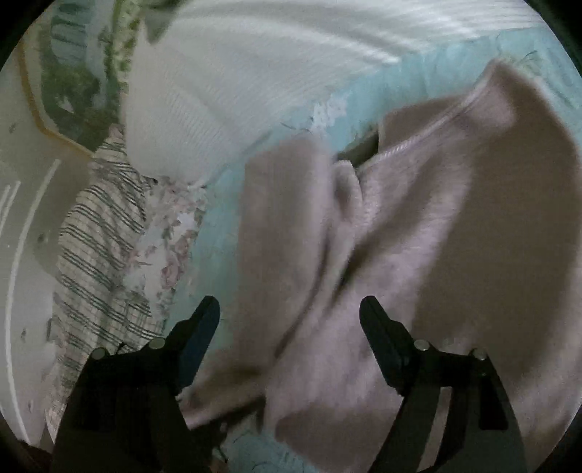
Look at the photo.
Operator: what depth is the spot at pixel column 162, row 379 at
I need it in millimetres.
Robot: About 57mm from the camera.
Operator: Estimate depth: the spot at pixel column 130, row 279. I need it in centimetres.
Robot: It's 61.1cm away.
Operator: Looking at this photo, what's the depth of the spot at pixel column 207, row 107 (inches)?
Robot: Looks like 14.5in.
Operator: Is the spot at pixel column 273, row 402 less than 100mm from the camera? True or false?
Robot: false
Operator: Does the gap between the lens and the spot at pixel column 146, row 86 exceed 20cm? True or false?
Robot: true
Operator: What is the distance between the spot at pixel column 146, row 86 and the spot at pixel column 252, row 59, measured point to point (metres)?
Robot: About 0.254m.
